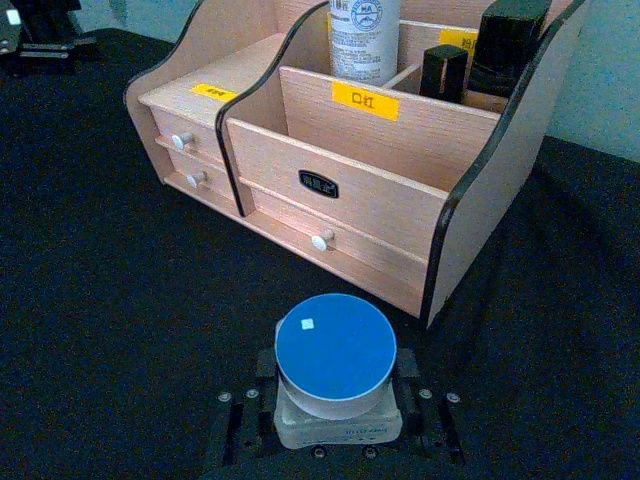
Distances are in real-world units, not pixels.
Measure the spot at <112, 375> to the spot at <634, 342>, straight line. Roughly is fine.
Estimated: 12 inches.
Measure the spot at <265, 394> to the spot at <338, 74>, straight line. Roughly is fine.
Estimated: 9 inches.
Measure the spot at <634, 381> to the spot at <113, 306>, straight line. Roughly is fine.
Estimated: 13 inches.
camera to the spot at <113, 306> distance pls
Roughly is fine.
The spot at <113, 306> sits about 11 inches away.
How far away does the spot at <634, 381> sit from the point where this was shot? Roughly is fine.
8 inches.
